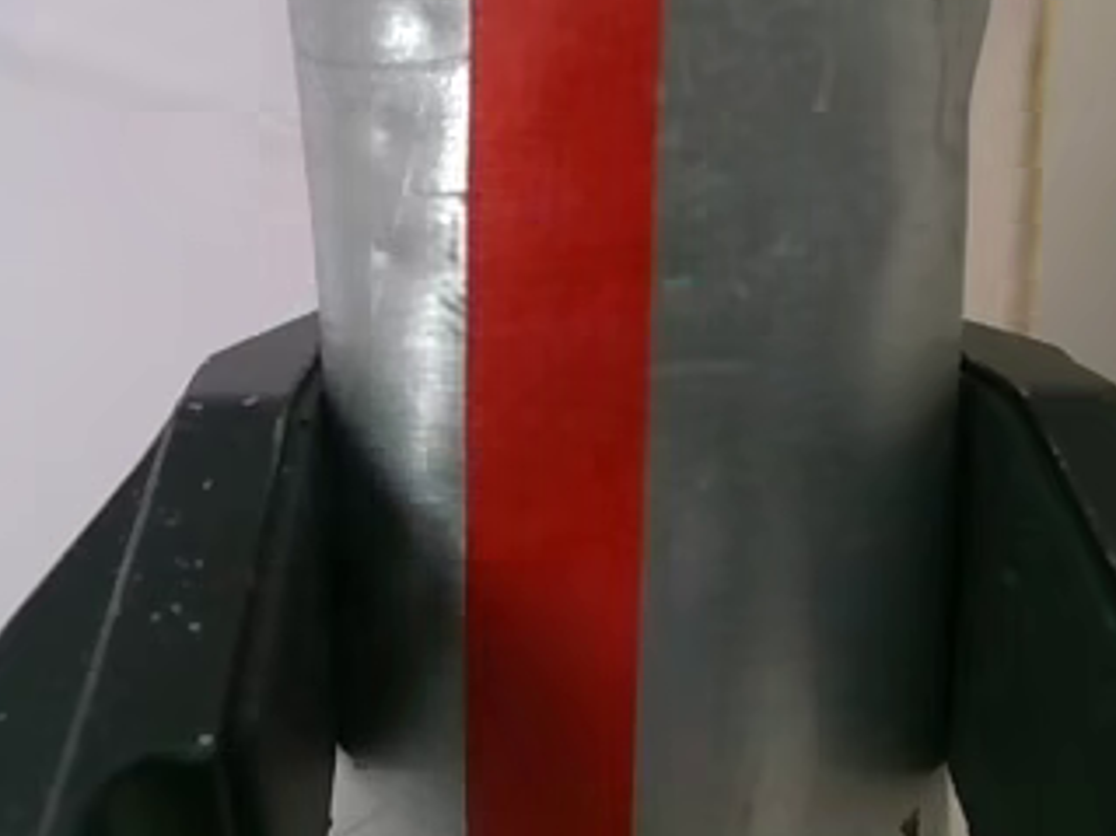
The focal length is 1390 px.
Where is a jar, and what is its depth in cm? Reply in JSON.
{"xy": [638, 250], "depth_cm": 6.9}
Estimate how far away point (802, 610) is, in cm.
7.5
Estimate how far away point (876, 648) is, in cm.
7.8
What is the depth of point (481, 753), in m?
0.076
